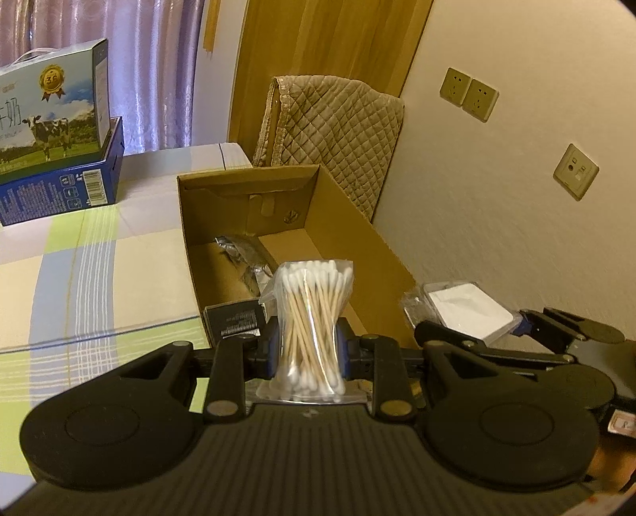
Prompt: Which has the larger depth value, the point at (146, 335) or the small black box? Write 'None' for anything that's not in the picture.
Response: point at (146, 335)

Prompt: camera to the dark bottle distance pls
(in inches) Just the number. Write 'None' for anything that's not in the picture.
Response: None

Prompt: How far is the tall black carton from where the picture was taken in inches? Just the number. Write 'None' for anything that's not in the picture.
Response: None

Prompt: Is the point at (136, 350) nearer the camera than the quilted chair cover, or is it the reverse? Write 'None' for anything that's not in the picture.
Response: point at (136, 350)

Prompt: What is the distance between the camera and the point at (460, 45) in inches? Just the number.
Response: 22.1

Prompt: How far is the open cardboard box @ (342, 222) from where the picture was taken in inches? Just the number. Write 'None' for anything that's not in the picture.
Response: 16.2

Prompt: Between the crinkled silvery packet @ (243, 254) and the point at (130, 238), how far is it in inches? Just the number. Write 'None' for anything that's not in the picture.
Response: 8.3

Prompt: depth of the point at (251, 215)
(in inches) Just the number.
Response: 17.4

